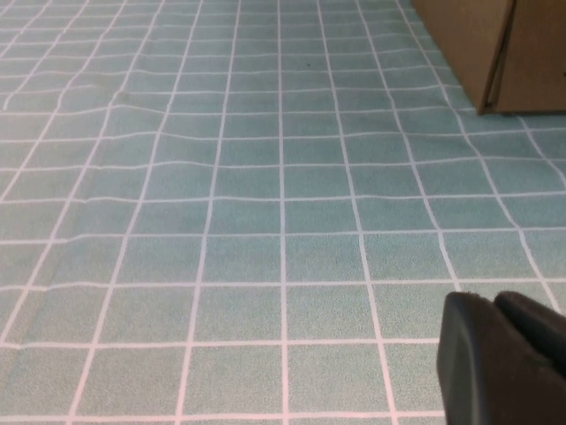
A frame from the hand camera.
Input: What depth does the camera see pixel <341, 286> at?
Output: about 288 millimeters
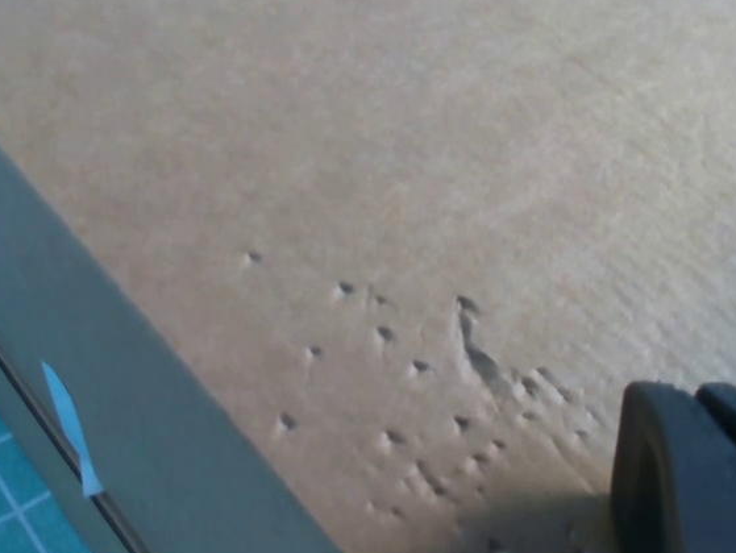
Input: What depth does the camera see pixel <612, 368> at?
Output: about 130 millimeters
